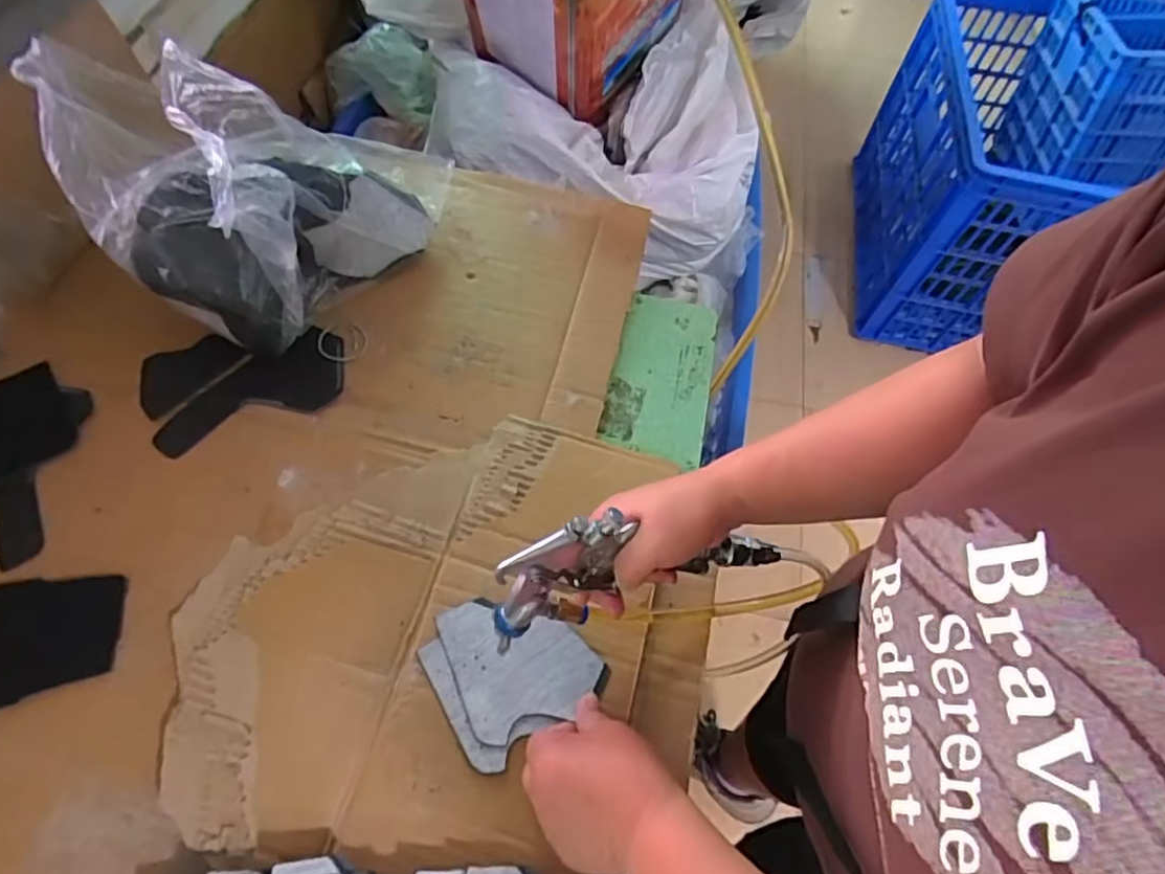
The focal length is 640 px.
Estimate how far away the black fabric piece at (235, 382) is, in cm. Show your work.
Opposite edges: (144, 413), (345, 345)
True size ≈ 21.0 cm
Size in the image = √((345 − 144)² + (413 − 345)²) = 212 px
Depth = focal length × true size / size in the image = 640 × 21.0 / 212 = 63.4 cm
